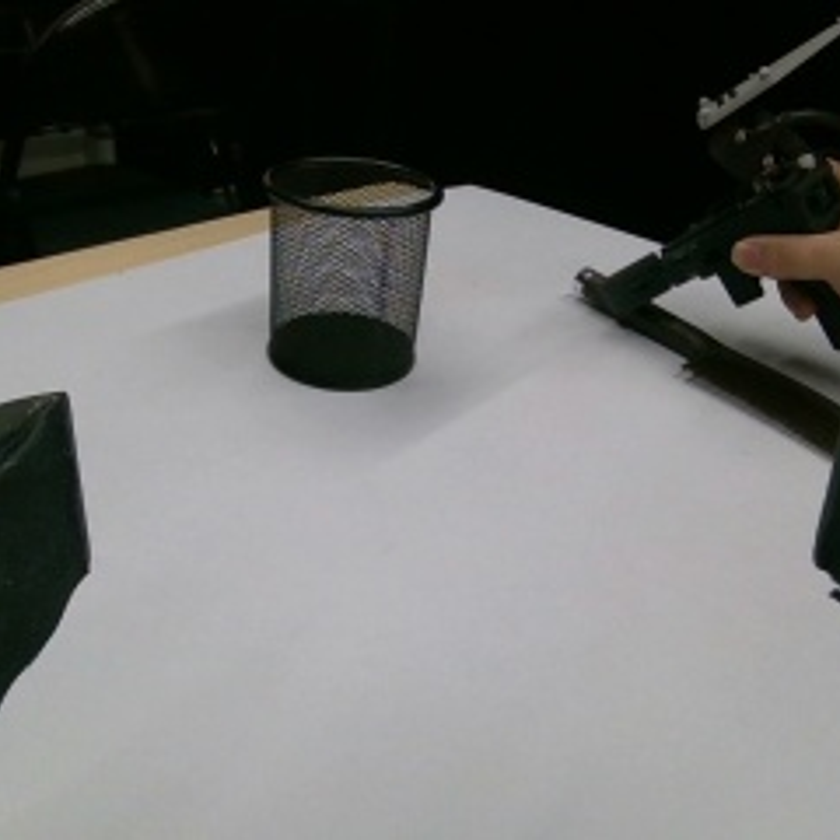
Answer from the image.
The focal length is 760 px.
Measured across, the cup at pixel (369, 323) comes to 0.076 m.
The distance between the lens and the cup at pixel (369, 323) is 0.384 m.
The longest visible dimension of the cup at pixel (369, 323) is 0.127 m.
